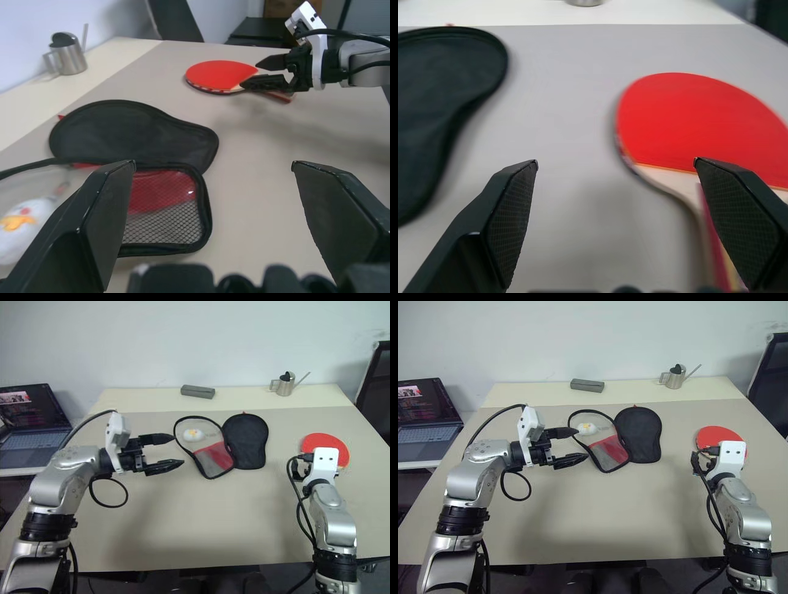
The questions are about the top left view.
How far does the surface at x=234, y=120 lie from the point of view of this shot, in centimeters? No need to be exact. approx. 41 cm
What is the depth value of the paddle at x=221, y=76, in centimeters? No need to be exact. approx. 55 cm
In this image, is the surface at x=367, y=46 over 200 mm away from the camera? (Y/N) Y
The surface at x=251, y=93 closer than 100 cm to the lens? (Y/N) Y
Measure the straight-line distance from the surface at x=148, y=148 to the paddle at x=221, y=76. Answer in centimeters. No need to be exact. approx. 28 cm
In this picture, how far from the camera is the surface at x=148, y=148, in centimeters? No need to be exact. approx. 36 cm
